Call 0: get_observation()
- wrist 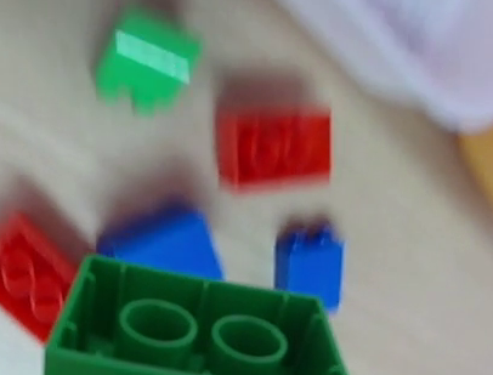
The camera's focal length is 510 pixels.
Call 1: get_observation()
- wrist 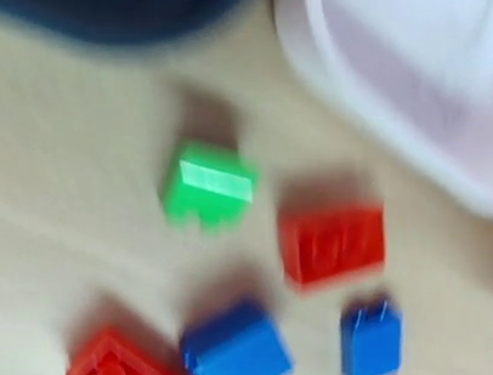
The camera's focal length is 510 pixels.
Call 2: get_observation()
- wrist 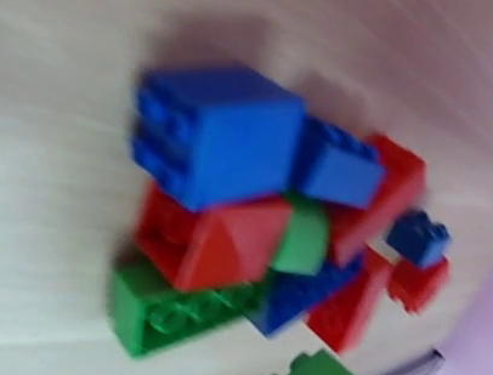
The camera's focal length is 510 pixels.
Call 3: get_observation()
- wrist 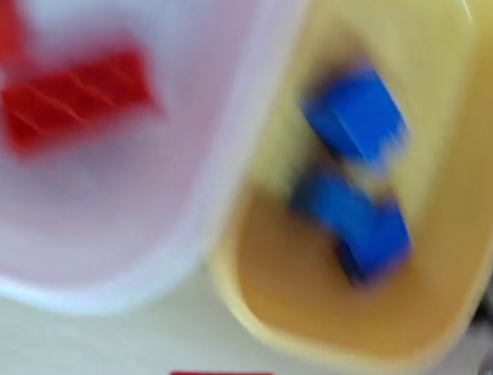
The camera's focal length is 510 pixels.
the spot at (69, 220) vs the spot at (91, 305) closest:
spot at (91, 305)
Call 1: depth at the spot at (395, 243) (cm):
27.0
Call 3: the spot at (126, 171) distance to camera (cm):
21.8
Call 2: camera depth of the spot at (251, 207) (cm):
16.4
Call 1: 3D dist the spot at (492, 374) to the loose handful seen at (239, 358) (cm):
22.0
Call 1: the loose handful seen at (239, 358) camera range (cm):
21.6
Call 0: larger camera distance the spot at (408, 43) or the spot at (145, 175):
spot at (408, 43)
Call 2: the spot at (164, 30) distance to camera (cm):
14.6
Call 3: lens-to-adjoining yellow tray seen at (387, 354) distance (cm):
23.6
